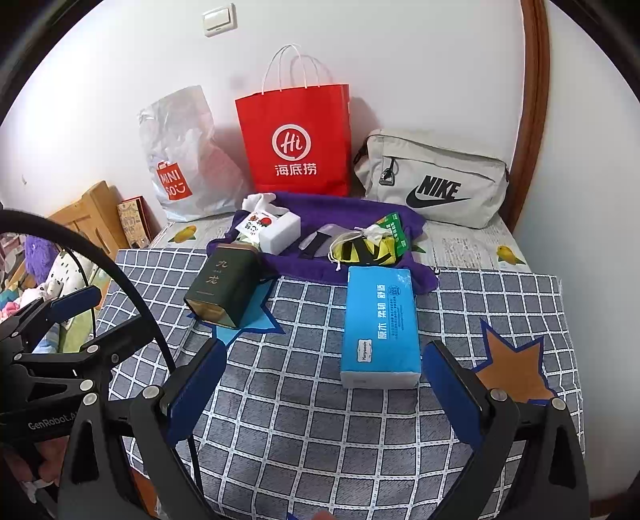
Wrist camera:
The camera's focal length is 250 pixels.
Of the blue tissue pack @ column 381, row 345 and the grey Nike bag @ column 447, row 179, the one sitting further away is the grey Nike bag.
The breadth of the blue tissue pack @ column 381, row 345 is about 8.5 centimeters.
As far as I can tell, the purple towel @ column 316, row 210 is 53.4 centimeters from the camera.
